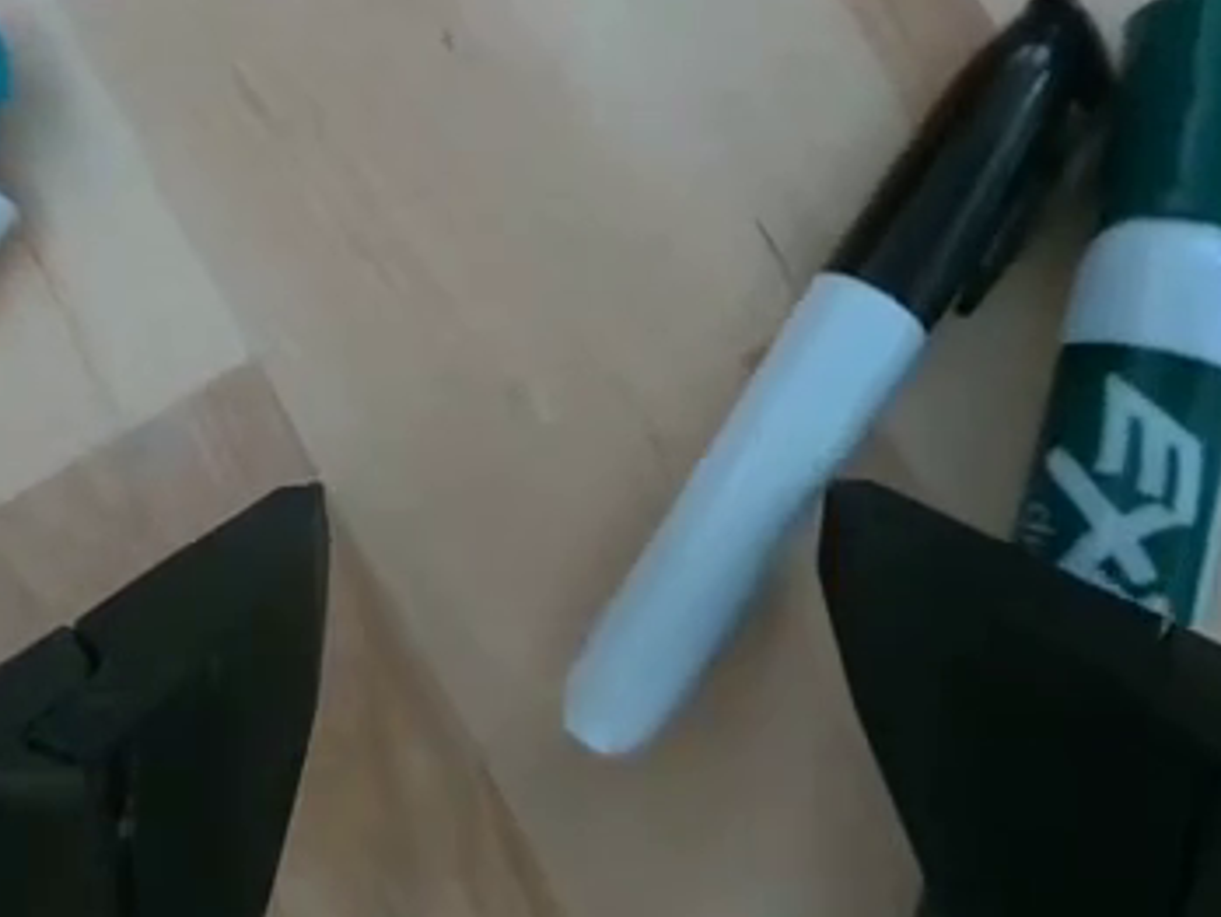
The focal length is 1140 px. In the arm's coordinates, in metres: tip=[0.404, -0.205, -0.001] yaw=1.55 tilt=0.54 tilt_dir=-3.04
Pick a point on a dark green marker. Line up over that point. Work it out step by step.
Dark green marker: at (1159, 302)
Where the gripper would land: (587, 541)
Error right in the image ≈ 0.053 m
Error up in the image ≈ 0.021 m
Image right, in the arm's axes = (cos(yaw), sin(yaw)) = (cos(1.55), sin(1.55)) = (0.021, 1.000)
Image up, in the arm's axes = (-sin(yaw), cos(yaw)) = (-1.000, 0.021)
Move = error right × image right + error up × image up = 0.053 × (0.021, 1.000) + 0.021 × (-1.000, 0.021) = (-0.020, 0.053) m
New position = tip + move = (0.404, -0.205) + (-0.020, 0.053) = (0.384, -0.152) m
Distance to move = √((-0.020)² + 0.053²) = 0.057 m
Lined up already (within 0.02 m)? 0.057 ≥ 0.02, so no
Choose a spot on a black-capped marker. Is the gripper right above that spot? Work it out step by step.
Black-capped marker: at (827, 369)
Where the gripper would land: (587, 541)
Error right in the image ≈ 0.023 m
Error up in the image ≈ 0.016 m
Image right, in the arm's axes = (cos(yaw), sin(yaw)) = (cos(1.55), sin(1.55)) = (0.021, 1.000)
Image up, in the arm's axes = (-sin(yaw), cos(yaw)) = (-1.000, 0.021)
Move = error right × image right + error up × image up = 0.023 × (0.021, 1.000) + 0.016 × (-1.000, 0.021) = (-0.016, 0.023) m
New position = tip + move = (0.404, -0.205) + (-0.016, 0.023) = (0.388, -0.182) m
Distance to move = √((-0.016)² + 0.023²) = 0.028 m
Lined up (within 0.02 m)? 0.028 ≥ 0.02, so no
